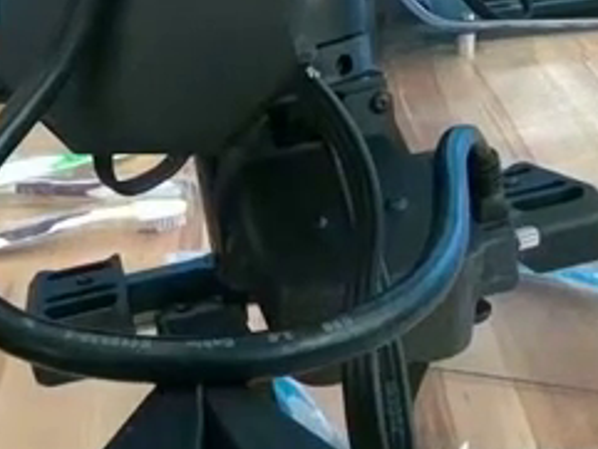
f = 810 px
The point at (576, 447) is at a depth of 12.4 inches.
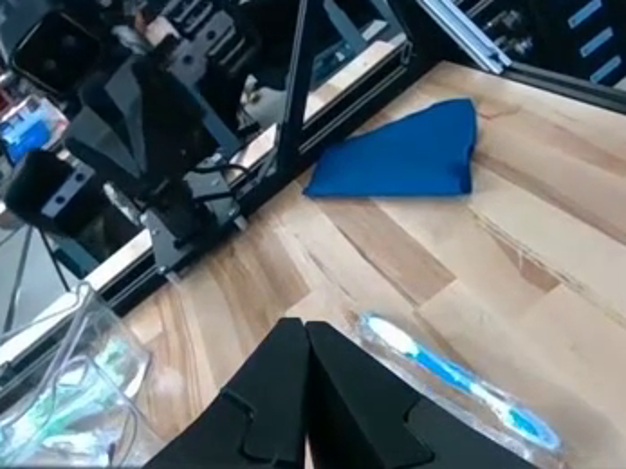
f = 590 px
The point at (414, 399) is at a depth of 2.9 inches.
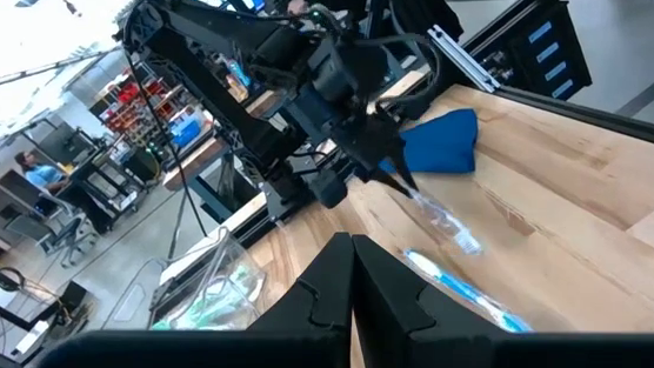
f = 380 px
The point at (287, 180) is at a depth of 27.9 inches.
